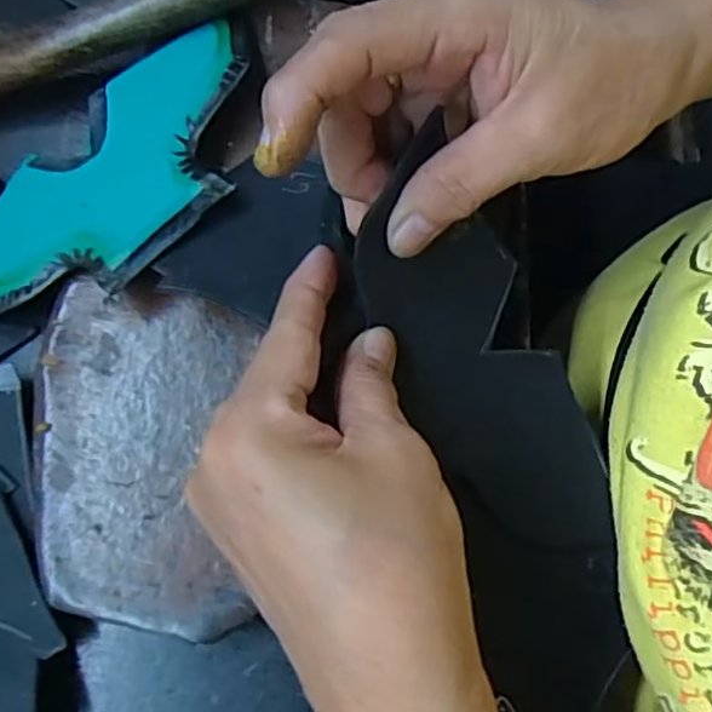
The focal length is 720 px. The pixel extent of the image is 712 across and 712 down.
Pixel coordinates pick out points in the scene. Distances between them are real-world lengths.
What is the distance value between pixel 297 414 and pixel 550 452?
0.124m

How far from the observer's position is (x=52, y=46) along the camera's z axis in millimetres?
311

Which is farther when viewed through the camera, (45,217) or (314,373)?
(45,217)

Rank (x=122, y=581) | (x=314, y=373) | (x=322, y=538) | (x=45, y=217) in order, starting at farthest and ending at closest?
(x=45, y=217) > (x=122, y=581) > (x=314, y=373) > (x=322, y=538)

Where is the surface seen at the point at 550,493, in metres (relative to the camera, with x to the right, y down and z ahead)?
(0.075, 0.053, 0.281)

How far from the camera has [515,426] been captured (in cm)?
27.9

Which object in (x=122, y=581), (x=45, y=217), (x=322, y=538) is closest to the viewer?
(x=322, y=538)

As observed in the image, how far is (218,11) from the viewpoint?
310 millimetres

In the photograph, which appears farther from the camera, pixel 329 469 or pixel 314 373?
pixel 314 373

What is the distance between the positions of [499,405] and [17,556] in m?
0.193

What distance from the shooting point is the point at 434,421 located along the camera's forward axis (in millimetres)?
268

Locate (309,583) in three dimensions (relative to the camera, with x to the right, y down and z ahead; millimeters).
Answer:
(-12, 58, 186)

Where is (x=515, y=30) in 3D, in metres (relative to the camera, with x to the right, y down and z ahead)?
(0.046, -0.095, 0.208)

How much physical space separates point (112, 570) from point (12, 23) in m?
0.270

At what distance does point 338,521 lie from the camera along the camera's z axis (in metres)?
0.186

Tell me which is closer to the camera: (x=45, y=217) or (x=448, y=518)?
(x=448, y=518)

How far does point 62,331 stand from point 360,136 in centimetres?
14.8

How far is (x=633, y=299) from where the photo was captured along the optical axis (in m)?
0.337

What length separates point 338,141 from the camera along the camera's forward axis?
23.1 centimetres

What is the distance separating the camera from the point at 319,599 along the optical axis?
184 mm

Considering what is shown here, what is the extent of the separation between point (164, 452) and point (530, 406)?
0.143 metres

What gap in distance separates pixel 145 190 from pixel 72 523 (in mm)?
133

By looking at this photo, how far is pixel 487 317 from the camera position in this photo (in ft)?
0.904
